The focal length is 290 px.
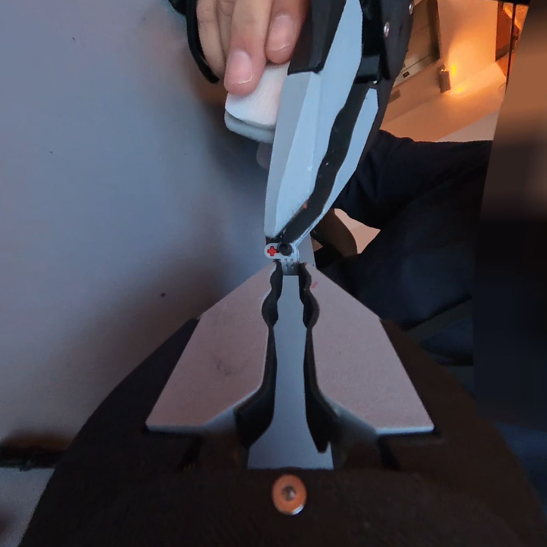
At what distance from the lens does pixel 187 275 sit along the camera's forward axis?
0.157m

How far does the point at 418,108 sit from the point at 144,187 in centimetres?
604.6

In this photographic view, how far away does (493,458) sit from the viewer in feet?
0.175

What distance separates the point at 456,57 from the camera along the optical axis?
4.664 meters

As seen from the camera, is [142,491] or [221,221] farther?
[221,221]

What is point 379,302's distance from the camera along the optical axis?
12.98 inches

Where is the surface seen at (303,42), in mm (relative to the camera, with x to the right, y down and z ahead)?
(12, -88, 118)

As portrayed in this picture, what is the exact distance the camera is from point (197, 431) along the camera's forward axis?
6.2cm

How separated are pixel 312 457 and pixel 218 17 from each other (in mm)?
271

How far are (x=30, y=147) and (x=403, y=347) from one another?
14.7 cm

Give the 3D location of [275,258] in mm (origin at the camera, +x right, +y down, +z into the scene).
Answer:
(2, -6, 140)

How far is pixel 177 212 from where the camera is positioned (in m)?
0.169

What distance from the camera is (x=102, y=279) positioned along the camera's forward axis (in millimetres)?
118

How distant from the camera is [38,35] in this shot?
13.7 centimetres

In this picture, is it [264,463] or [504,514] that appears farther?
[264,463]

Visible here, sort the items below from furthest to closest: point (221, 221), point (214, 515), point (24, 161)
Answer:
point (221, 221) → point (24, 161) → point (214, 515)

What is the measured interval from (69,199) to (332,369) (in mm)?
118

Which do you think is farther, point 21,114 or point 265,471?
point 21,114

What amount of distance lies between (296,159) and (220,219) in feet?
0.298

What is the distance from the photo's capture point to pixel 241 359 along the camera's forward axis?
0.080 metres

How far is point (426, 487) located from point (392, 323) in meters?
0.050

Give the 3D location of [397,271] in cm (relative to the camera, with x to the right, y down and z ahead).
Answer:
(14.3, 0.0, 32.5)

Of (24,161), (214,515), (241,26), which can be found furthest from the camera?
(241,26)
